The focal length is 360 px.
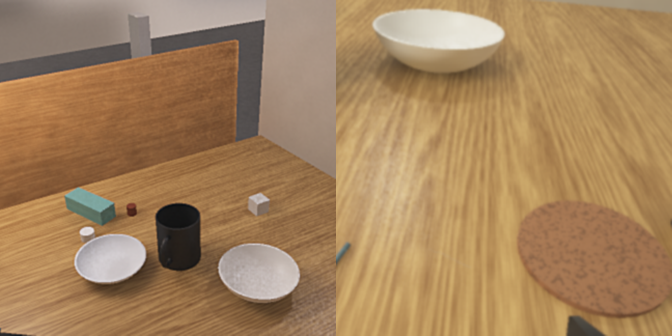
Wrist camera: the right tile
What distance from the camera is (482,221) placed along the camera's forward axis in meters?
0.234

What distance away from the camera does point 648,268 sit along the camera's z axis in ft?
0.718

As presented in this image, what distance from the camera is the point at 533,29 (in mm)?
634

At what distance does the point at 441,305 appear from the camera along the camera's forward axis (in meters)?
0.174

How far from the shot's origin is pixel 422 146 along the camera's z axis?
297 millimetres

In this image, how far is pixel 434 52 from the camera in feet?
1.240

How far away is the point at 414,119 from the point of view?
1.091ft

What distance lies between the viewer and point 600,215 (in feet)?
0.830

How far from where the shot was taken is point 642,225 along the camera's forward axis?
259 millimetres

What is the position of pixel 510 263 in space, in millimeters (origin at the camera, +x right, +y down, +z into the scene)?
(4, 56, 208)
